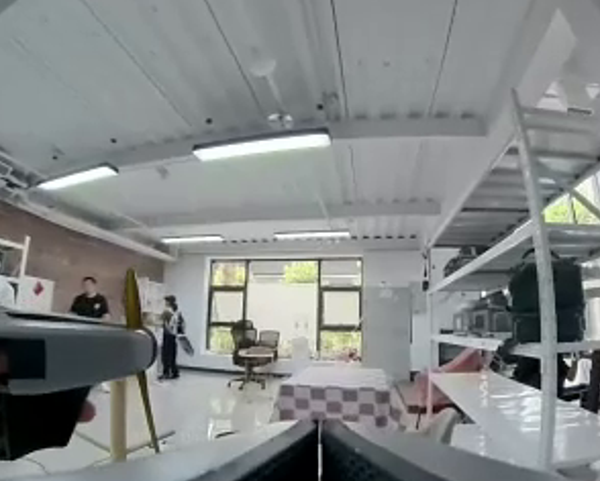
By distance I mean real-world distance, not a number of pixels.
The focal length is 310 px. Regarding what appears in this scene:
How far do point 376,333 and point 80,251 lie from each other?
5.33 m

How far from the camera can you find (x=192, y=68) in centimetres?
217.4

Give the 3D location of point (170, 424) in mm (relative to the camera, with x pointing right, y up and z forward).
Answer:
(-1388, -1882, 2762)

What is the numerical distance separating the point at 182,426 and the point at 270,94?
10.746 ft

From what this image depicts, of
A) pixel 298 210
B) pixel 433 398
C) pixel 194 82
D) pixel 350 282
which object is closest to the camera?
pixel 194 82

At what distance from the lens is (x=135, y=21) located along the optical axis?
172.1 cm

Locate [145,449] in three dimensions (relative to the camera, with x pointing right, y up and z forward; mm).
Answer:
(-1320, -1692, 2089)

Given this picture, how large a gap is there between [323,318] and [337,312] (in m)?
0.26

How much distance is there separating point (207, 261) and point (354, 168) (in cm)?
314.0

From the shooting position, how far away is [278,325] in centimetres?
498.0

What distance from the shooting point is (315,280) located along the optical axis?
509.3 centimetres

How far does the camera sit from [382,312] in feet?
16.62

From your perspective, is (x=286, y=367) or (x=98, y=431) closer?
(x=98, y=431)

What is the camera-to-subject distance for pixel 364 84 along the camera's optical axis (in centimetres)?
228.5

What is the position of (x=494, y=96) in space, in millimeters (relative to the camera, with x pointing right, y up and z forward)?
(1524, 1194, 2114)

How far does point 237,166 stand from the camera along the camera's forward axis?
11.690 ft

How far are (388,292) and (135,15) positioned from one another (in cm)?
491.0

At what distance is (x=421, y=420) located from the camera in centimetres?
269.3

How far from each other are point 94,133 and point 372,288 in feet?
14.83

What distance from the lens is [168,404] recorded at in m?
3.50

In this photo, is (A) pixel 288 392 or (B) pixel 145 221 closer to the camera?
(A) pixel 288 392

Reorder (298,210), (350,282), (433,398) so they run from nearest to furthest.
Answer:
(433,398), (298,210), (350,282)

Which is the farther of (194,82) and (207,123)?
(207,123)
